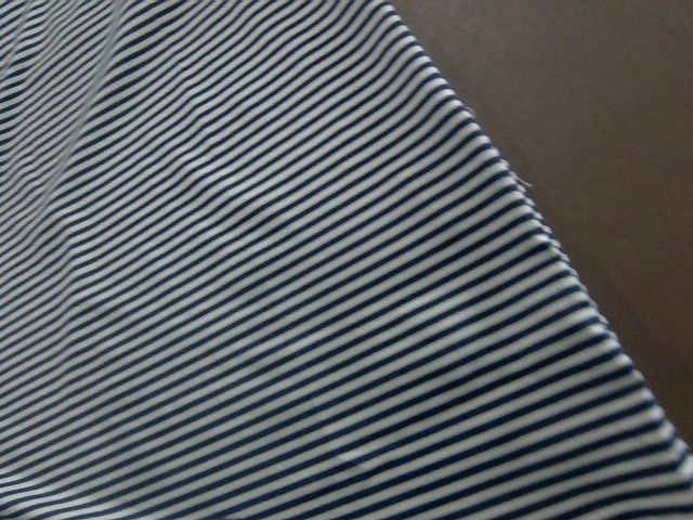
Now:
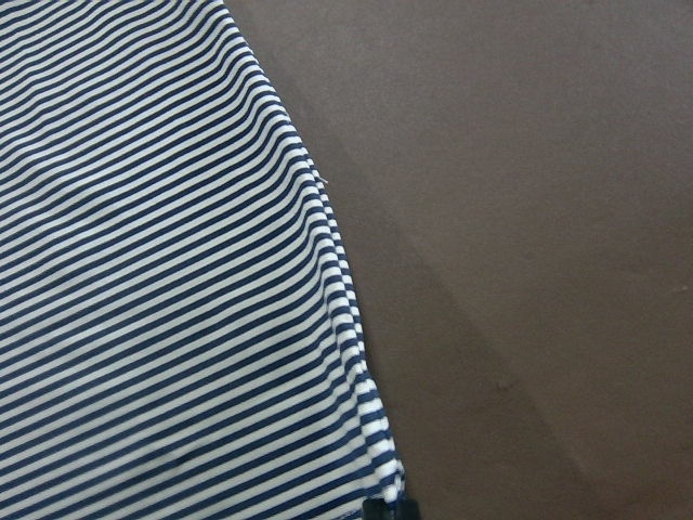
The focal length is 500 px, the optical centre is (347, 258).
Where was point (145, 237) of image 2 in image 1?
[316, 248]
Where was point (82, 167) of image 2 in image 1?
[247, 179]
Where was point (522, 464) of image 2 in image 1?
out of view
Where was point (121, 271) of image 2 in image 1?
[296, 283]
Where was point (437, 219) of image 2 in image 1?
[649, 215]
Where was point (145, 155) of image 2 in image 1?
[308, 162]
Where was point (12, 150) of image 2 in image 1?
[179, 166]
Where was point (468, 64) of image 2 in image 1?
[676, 26]
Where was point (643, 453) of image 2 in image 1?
out of view
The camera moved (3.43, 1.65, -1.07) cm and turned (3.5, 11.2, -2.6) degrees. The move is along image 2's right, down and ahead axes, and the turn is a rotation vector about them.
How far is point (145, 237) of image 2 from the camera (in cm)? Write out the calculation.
Same point in image 1: (316, 248)
Lens distortion: small
Without the rotation = (316, 248) rotated by (-3.5, -11.2, 2.6) degrees = (215, 275)
Shift in x = 215 - 145 = 70 px
Pixels from centre = 215 - 347 = -132 px
Depth = (focal length × move right - pixels from centre × move ahead) / shift = (500 × 3.43 - (-132) × (-1.07)) / 70 = (1715 - 141.24) / 70 = 1573.76 / 70 = 22.5 cm
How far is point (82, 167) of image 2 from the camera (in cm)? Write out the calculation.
Same point in image 1: (247, 179)
Lens distortion: small
Without the rotation = (247, 179) rotated by (-3.5, -11.2, 2.6) degrees = (144, 199)
Shift in x = 144 - 82 = 62 px
Pixels from centre = 144 - 347 = -203 px
Depth = (focal length × move right - pixels from centre × move ahead) / shift = (500 × 3.43 - (-203) × (-1.07)) / 62 = (1715 - 217.21) / 62 = 1497.79 / 62 = 24.2 cm
